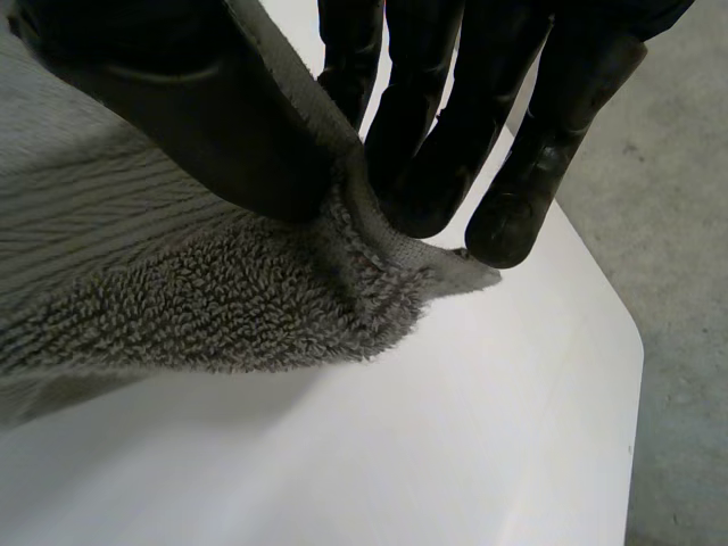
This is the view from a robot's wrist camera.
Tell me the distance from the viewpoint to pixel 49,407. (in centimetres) Approx. 14.8 cm
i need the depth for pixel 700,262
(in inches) Approx. 21.5 in
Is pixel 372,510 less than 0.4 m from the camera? Yes
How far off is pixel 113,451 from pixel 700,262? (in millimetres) Approx. 643 mm
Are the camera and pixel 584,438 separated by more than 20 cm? Yes
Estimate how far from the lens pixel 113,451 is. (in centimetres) Approx. 15.5 cm
